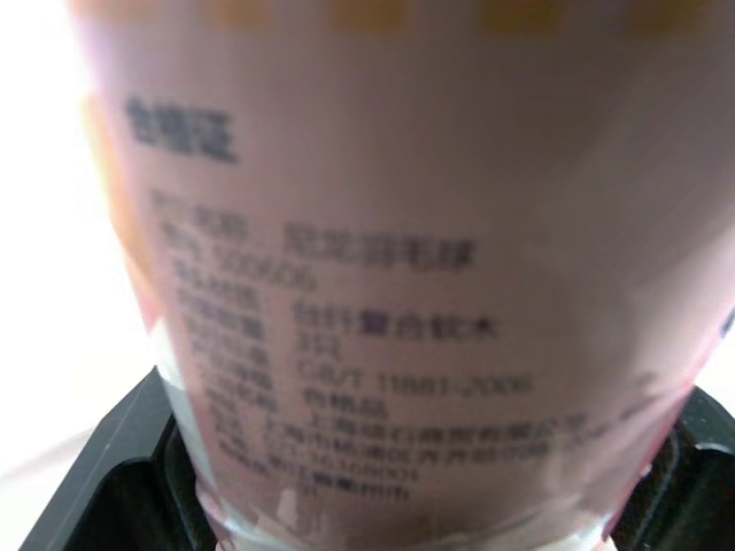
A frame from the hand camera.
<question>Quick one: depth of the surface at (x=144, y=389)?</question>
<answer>6.8 centimeters.</answer>
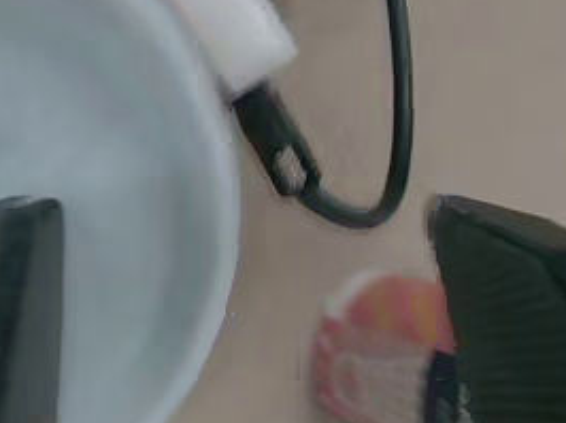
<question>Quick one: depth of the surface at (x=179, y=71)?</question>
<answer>9.8 centimeters.</answer>
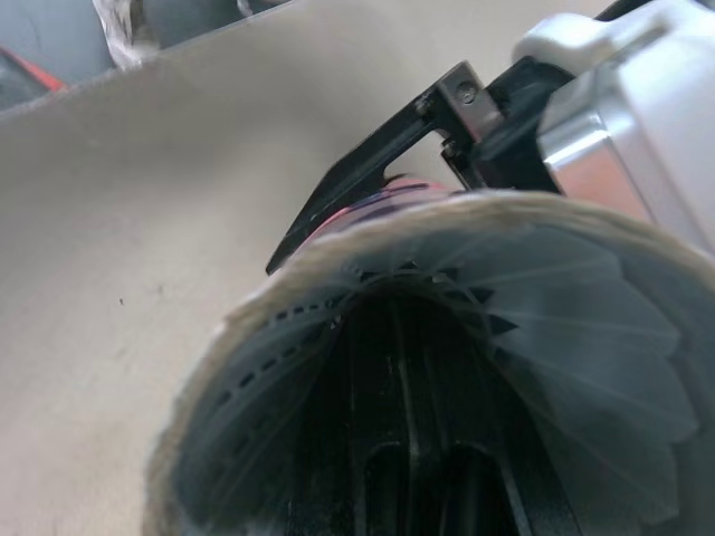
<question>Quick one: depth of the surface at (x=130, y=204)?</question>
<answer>16.4 centimeters.</answer>
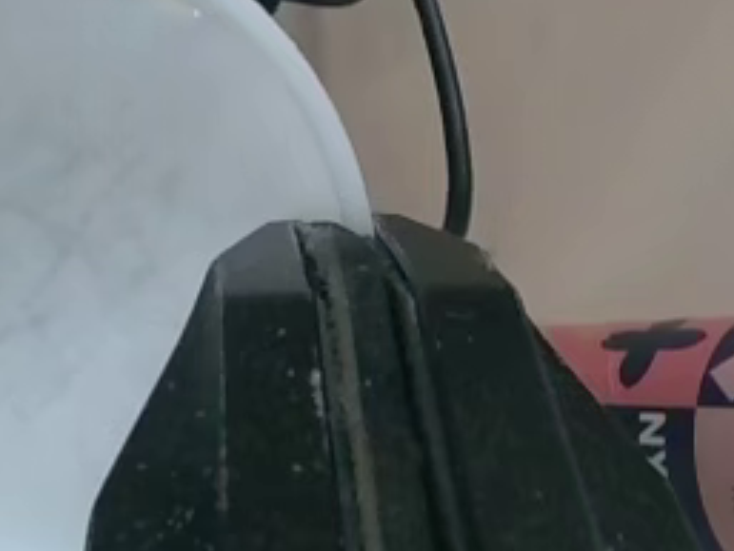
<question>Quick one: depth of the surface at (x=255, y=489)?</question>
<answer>6.3 centimeters.</answer>
